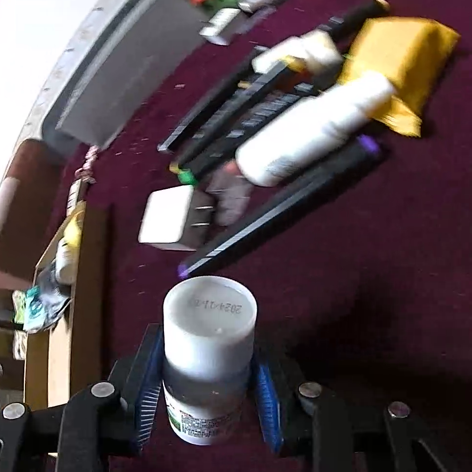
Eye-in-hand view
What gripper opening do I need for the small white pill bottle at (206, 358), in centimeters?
2.9 cm
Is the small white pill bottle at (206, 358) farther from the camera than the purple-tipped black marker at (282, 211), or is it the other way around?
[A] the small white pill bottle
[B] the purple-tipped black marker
B
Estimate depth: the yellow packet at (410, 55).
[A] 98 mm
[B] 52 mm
A
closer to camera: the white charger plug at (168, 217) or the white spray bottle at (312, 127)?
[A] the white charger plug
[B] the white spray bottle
B
